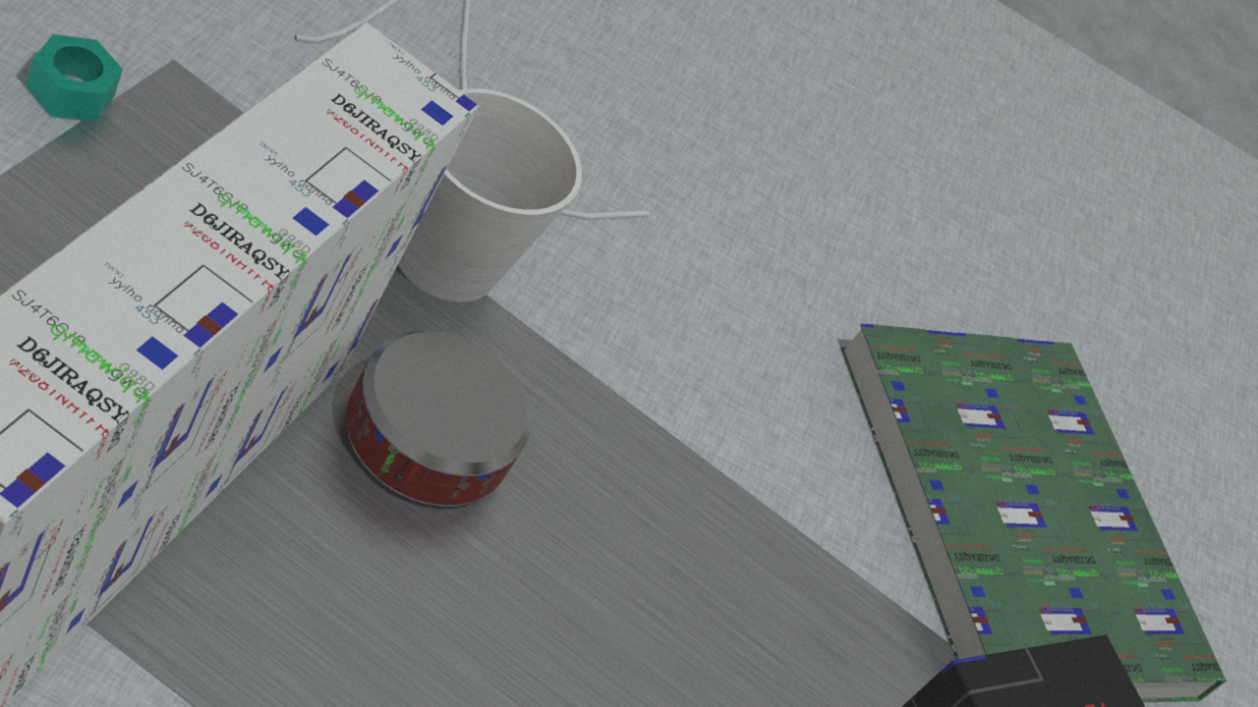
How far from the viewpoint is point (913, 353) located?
1064mm

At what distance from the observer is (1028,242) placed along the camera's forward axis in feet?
4.013

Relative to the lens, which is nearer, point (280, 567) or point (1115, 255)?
point (280, 567)

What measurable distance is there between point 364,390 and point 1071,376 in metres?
0.461

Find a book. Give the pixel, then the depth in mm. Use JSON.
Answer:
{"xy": [1025, 504], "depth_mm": 1024}

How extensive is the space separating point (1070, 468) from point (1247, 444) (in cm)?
19.3

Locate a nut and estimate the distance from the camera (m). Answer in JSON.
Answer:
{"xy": [80, 65], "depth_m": 0.948}

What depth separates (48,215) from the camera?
0.891 m

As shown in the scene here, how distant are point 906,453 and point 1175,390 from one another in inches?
10.53

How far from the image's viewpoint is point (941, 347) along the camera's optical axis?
1.077m

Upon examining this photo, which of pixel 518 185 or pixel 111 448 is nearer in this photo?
pixel 111 448

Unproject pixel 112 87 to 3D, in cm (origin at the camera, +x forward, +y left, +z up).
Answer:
(93.9, 26.2, 13.5)

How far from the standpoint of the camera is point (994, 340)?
1.102 m

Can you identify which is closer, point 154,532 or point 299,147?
point 299,147

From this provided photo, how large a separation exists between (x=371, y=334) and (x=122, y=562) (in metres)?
0.219

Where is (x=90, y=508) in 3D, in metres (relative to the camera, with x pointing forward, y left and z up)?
(0.645, 0.187, -0.054)

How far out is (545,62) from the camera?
1.125m

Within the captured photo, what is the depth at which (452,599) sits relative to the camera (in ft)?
2.797

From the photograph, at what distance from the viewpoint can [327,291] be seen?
75.3 cm
